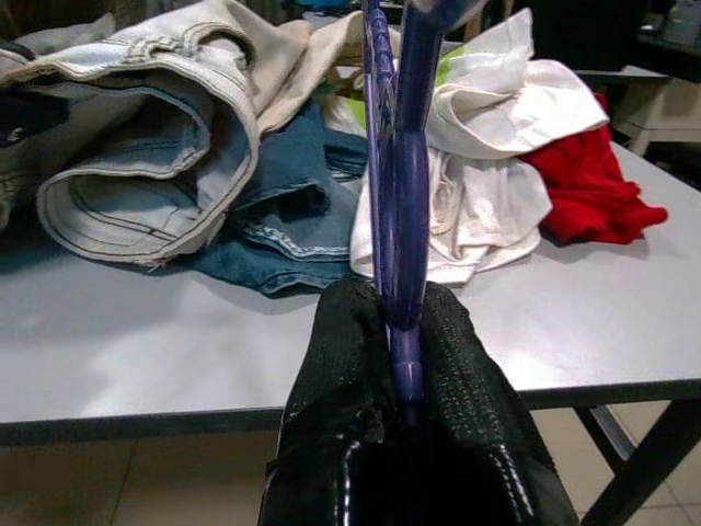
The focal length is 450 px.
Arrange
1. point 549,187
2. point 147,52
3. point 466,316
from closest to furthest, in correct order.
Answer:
point 466,316 → point 147,52 → point 549,187

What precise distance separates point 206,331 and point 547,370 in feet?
0.607

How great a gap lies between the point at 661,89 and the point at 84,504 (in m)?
1.414

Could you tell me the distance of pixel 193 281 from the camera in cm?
27.0

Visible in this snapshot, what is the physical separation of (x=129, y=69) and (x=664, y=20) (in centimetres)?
114.4

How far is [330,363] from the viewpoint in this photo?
0.065m

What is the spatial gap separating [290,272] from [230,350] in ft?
0.191

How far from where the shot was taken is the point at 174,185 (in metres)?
0.279

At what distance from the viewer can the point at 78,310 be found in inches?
9.69

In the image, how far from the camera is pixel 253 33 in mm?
316

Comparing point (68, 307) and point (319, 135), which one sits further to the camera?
point (319, 135)

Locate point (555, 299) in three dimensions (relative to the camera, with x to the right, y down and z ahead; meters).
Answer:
(0.131, 0.026, 0.285)

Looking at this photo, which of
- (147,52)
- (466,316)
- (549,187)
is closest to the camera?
(466,316)

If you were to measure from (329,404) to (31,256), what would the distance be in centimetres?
29.8

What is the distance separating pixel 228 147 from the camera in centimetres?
26.5

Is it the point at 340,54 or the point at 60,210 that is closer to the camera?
the point at 60,210

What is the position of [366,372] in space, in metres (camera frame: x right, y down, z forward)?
(0.002, 0.016, 0.062)

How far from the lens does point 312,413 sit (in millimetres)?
59

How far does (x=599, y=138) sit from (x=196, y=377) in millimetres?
340

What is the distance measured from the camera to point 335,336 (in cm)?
6.9

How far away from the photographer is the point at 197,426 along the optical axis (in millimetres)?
206

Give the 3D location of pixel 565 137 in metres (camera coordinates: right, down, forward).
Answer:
(0.156, -0.088, 0.323)
